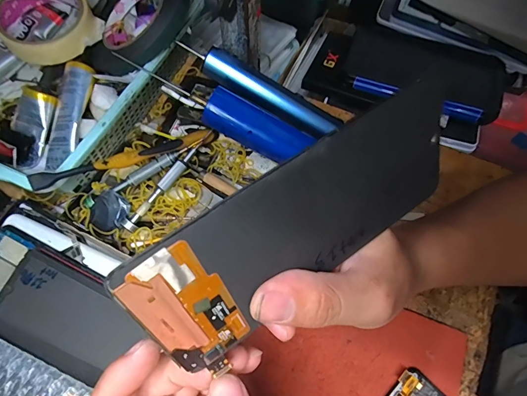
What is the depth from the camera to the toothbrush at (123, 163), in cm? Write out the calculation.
Edges: (30, 184), (217, 135)
Physical size parallel to the image plane ≈ 17.1 cm
Size in pixels = √((217 − 30)² + (184 − 135)²) = 193 px
Focal length ≈ 350 px
Distance = focal length × physical size / size in pixels = 350 × 17.1 / 193 = 31.0 cm
